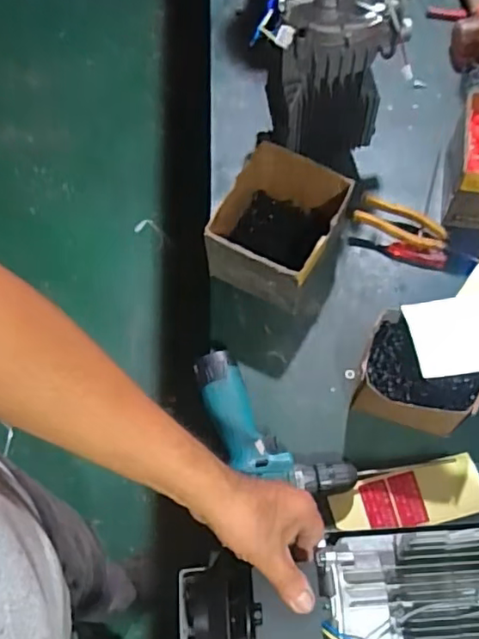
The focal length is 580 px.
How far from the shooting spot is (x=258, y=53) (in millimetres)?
972

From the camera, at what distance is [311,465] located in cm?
66.3

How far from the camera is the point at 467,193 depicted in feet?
2.54

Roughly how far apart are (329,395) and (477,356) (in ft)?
0.61

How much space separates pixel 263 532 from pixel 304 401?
299 millimetres

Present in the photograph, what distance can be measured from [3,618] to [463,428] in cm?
57.8

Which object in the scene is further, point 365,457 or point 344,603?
point 365,457

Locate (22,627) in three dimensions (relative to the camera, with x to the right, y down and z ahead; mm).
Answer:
(-124, 176, 311)

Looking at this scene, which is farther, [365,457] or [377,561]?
[365,457]

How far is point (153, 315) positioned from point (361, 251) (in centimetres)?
102.9

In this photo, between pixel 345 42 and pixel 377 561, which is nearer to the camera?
pixel 377 561

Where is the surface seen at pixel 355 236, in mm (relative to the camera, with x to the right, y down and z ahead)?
(162, -107, 828)

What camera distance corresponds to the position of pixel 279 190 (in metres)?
0.83

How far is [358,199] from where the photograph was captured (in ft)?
2.74

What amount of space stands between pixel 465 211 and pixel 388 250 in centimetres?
11.3

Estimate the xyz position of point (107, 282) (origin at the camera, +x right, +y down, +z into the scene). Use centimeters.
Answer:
(-38.0, -9.1, 175.9)

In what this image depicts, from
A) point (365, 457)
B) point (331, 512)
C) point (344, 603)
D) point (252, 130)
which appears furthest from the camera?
point (252, 130)

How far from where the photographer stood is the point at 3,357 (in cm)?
36.6

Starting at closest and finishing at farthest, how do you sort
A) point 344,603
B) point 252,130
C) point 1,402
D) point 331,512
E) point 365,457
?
point 1,402 < point 344,603 < point 331,512 < point 365,457 < point 252,130

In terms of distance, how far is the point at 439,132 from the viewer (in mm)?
895

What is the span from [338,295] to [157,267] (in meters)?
0.99

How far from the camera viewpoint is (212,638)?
0.48 meters

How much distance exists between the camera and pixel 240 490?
0.44 metres
